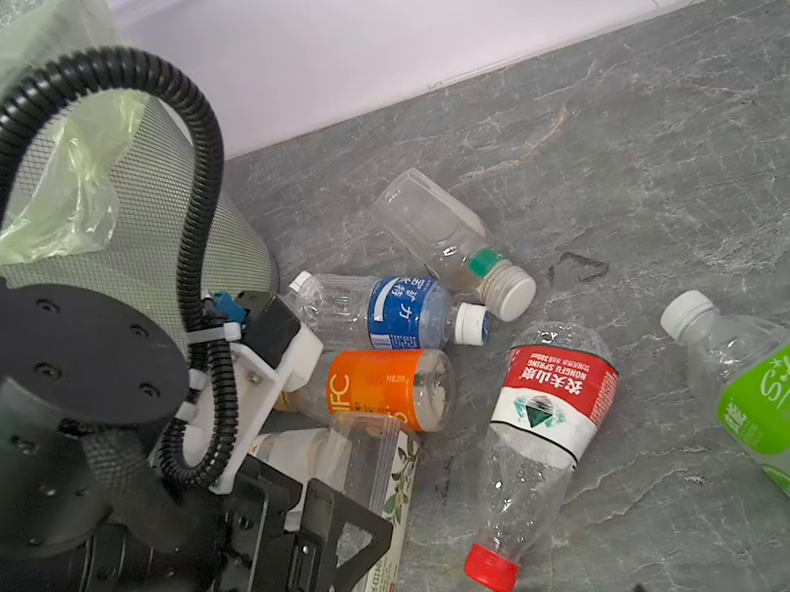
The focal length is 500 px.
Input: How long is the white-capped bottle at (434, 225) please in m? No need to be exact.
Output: About 0.16 metres
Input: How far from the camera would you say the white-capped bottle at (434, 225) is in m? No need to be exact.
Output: About 0.43 metres
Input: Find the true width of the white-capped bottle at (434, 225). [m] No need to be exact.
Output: About 0.06 metres
